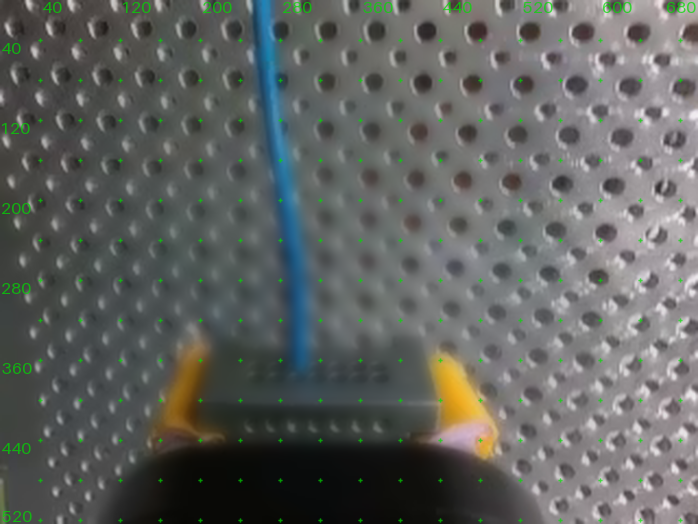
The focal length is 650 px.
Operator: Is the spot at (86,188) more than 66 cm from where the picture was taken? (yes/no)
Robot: No
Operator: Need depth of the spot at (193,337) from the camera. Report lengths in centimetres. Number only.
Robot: 32.5
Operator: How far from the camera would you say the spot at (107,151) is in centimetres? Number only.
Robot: 30.0
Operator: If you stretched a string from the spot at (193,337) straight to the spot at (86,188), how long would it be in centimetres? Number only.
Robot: 8.8
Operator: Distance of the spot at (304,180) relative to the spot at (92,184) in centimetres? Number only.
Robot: 10.3
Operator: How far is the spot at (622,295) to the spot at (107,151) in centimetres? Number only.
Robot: 24.0
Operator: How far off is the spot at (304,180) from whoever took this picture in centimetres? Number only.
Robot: 29.4
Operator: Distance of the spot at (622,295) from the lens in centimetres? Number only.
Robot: 29.5
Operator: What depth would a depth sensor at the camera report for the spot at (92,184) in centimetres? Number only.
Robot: 30.8
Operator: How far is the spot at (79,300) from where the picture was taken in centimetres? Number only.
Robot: 32.5
